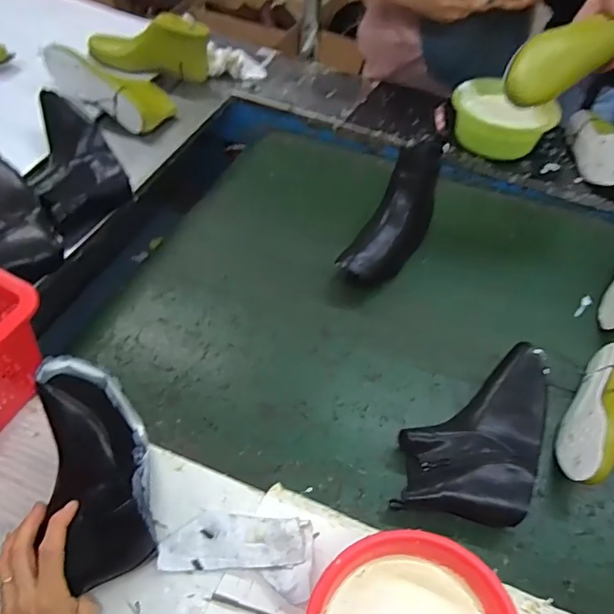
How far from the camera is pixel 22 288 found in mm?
535

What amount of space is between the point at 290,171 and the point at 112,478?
75.4 centimetres

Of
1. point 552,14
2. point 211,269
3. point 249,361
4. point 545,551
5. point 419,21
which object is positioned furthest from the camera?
point 552,14

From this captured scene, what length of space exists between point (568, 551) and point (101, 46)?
1219mm

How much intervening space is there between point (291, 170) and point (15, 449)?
73.1 cm

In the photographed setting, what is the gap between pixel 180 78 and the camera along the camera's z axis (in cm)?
113.5

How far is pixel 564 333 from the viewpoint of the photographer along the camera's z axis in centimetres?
75.8

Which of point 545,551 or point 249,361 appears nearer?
point 545,551

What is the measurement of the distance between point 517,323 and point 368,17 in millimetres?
756

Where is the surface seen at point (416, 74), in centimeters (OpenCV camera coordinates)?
(23.5, -46.7, 115.8)

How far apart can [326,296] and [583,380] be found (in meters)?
0.399

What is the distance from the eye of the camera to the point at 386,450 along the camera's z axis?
0.616 m

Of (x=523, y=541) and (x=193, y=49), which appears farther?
(x=193, y=49)

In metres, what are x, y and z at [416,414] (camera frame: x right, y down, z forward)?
(0.152, 0.151, 0.652)

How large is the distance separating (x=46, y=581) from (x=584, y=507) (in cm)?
60.3

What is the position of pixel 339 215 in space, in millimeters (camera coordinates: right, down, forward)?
(61, -149, 934)

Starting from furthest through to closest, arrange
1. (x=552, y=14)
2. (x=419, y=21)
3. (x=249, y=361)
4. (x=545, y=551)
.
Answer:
1. (x=552, y=14)
2. (x=419, y=21)
3. (x=249, y=361)
4. (x=545, y=551)

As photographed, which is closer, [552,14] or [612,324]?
[612,324]

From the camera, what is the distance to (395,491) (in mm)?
576

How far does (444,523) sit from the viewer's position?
0.551 metres

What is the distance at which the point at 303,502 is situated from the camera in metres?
0.540

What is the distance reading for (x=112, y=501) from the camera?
0.451 m

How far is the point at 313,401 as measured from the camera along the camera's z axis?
67.4cm
